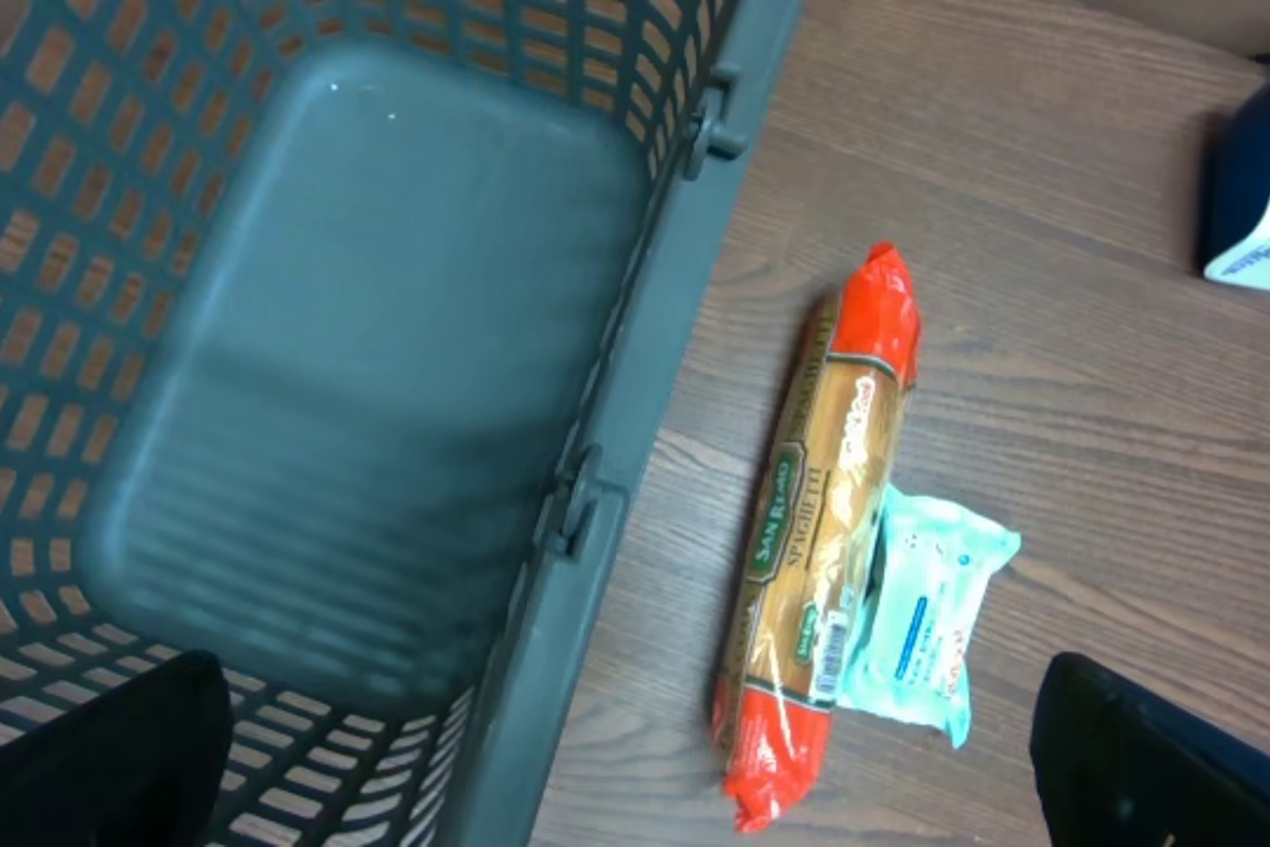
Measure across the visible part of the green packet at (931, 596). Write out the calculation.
Real span ~ 12.2 cm
Edge pixels: (898, 718), (956, 505)
Span in pixels = sqrt((956 - 898)**2 + (718 - 505)**2) = 221 px
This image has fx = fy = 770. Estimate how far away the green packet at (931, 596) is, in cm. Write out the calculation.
Distance = focal length * real span / span in pixels = 770 * 12.2 / 221 = 42.5 cm
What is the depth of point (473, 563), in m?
0.419
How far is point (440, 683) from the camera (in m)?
0.409
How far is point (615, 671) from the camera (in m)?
0.435
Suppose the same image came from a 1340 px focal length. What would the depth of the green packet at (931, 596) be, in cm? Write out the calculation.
Distance = focal length * real span / span in pixels = 1340 * 12.2 / 221 = 74.0 cm
